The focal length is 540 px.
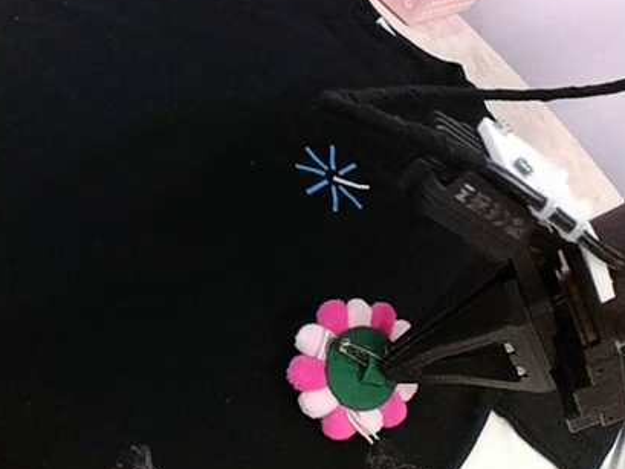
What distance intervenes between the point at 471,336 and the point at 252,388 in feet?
0.341

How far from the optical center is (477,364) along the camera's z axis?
0.235 meters

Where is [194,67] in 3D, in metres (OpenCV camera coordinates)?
(-0.077, -0.111, 0.342)

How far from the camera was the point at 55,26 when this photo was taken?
0.299 metres

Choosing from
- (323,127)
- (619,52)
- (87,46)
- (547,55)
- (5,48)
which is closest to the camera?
(5,48)

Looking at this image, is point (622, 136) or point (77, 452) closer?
point (77, 452)

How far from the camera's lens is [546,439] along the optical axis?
32.6 cm

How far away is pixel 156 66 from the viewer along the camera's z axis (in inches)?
12.80

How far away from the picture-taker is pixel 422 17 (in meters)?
0.542

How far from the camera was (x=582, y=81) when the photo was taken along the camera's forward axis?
64.9 cm

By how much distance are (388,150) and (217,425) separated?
0.245 meters

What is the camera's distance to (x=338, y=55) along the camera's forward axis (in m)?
0.432

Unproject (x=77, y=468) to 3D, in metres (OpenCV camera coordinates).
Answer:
(-0.092, 0.096, 0.189)

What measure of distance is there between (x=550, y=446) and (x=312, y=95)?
0.301 m

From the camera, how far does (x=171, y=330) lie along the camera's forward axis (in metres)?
0.243

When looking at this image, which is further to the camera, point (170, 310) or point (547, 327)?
point (170, 310)

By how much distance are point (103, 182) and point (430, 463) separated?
0.229m

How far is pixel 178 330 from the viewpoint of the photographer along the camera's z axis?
0.244 metres

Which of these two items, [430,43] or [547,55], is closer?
[430,43]

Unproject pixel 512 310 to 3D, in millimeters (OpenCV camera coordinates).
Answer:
(78, 30, 200)

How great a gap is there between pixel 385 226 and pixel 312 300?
87 mm

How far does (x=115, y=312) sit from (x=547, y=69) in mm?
655

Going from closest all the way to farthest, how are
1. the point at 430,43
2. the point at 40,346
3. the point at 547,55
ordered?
1. the point at 40,346
2. the point at 430,43
3. the point at 547,55
